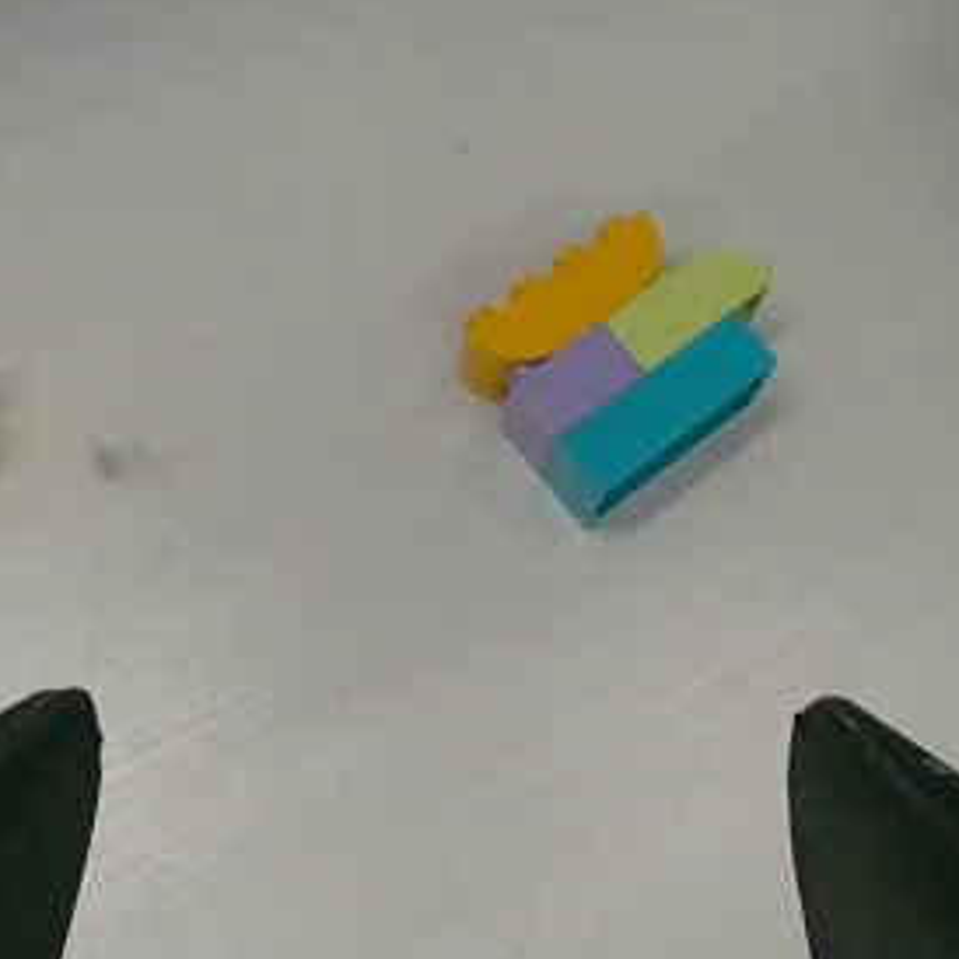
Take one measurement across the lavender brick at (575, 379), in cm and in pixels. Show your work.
Real size: about 3.9 cm
Edges: (511, 438), (617, 341)
Size in the image = sqrt((617 - 511)^2 + (438 - 341)^2) = 144 px
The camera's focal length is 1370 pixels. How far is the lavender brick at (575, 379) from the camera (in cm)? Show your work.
Distance = focal length * real size / size in the image = 1370 * 3.9 / 144 = 37.1 cm
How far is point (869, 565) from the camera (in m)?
0.387
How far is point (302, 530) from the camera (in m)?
0.377
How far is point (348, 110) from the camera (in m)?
0.415
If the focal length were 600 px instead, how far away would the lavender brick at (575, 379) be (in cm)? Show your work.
Distance = focal length * real size / size in the image = 600 * 3.9 / 144 = 16.2 cm
